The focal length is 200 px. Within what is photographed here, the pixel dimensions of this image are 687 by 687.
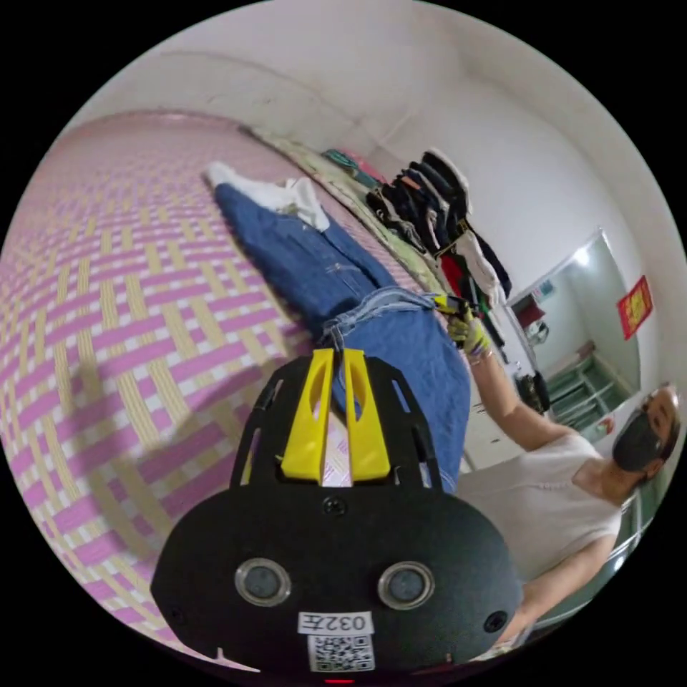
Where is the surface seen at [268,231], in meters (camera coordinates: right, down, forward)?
(-0.132, -0.202, 0.292)

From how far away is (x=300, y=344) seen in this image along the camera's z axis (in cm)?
24.3

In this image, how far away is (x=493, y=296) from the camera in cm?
77.0

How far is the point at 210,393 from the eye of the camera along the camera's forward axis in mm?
152

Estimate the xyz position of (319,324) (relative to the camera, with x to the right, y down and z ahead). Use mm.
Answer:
(-36, -34, 260)

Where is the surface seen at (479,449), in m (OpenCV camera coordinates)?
(1.520, 1.127, 1.844)

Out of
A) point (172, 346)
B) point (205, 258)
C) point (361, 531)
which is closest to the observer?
point (361, 531)

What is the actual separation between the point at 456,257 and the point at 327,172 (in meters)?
0.91

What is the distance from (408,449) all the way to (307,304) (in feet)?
0.77

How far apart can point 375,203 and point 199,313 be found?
1.01 metres

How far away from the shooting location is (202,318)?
0.584 feet

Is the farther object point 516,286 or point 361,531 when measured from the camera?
point 516,286

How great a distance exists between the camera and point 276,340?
225 millimetres

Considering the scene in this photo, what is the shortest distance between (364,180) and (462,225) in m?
1.12

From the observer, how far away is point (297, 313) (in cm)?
26.6

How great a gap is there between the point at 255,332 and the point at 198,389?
0.09 meters

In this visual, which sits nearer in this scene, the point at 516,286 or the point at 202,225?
the point at 202,225

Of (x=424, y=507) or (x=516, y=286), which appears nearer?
(x=424, y=507)

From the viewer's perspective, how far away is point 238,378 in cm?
17.6

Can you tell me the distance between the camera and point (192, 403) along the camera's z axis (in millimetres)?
138

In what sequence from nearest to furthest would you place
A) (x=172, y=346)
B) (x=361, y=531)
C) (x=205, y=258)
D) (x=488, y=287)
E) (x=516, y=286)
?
(x=361, y=531), (x=172, y=346), (x=205, y=258), (x=488, y=287), (x=516, y=286)

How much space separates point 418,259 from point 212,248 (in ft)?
2.79

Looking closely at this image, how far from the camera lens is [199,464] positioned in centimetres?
11.7
